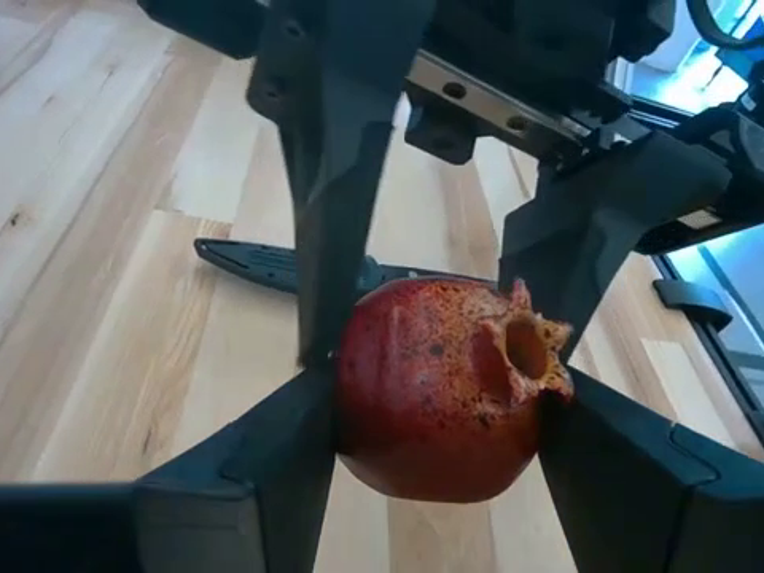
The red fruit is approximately 4.0 centimeters in width.
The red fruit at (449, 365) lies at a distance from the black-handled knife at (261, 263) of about 19.8 centimeters.
